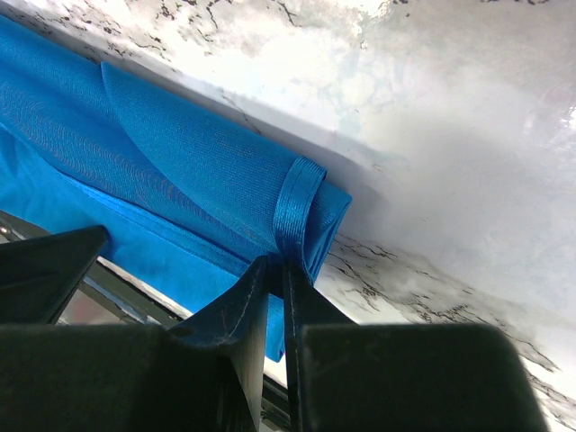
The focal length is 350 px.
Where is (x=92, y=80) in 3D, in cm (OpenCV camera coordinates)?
(-7.2, -5.0, 12.6)

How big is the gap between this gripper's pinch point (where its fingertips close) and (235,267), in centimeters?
2.7

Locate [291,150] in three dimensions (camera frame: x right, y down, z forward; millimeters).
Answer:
(0, -21, 110)

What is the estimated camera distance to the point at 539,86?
6.9cm

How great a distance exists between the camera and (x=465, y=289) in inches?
4.54

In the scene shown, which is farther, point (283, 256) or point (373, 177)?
point (283, 256)

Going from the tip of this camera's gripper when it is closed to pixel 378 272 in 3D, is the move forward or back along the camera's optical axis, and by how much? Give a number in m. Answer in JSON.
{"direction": "back", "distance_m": 0.018}

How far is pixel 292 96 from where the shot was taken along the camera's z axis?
0.098 meters

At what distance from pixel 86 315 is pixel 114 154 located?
496 millimetres

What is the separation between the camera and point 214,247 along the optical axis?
16.3cm

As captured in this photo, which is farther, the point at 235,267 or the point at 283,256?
the point at 235,267

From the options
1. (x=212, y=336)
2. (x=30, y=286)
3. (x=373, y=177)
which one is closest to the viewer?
(x=212, y=336)

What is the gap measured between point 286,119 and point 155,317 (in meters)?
0.310

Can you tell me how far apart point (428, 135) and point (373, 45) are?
25mm

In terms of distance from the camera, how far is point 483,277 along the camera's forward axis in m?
0.108

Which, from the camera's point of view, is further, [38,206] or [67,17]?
[38,206]

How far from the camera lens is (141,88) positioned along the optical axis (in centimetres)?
12.0

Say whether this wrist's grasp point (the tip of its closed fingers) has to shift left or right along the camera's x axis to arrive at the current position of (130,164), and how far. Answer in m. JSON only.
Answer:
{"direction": "left", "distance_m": 0.060}

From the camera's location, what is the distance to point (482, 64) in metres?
0.071

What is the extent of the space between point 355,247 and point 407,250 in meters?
0.019

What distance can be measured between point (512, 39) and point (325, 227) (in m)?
0.066

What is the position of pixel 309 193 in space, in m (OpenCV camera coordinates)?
(0.006, -0.007, 0.107)

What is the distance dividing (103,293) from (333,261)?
0.331 meters

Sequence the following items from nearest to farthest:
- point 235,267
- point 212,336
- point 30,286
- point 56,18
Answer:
point 212,336
point 56,18
point 235,267
point 30,286

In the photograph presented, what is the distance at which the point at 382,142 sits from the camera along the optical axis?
0.094m

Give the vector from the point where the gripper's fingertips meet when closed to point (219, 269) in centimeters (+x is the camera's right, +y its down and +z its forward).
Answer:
(-3.0, 0.7, 3.1)

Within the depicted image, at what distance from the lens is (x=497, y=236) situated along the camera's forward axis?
0.096m
